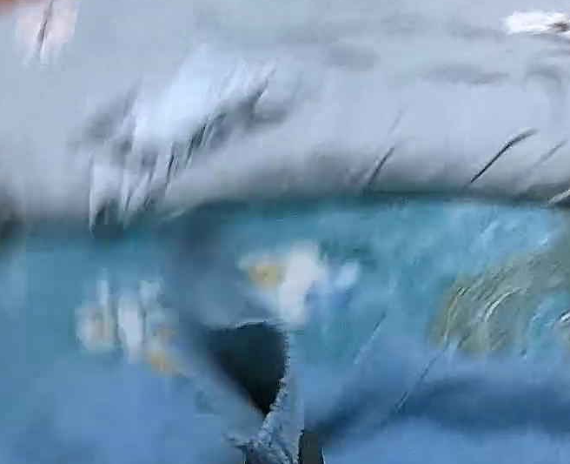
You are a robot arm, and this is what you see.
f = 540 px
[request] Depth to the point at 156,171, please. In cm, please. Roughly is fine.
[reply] 50 cm
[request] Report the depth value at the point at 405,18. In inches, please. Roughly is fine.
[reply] 35 in
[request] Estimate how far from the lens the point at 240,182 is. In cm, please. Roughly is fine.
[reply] 47 cm
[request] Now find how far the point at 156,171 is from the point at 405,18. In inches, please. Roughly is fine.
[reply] 24 in
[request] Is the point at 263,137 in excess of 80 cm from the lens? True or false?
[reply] false
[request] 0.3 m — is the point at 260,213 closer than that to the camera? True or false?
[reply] false
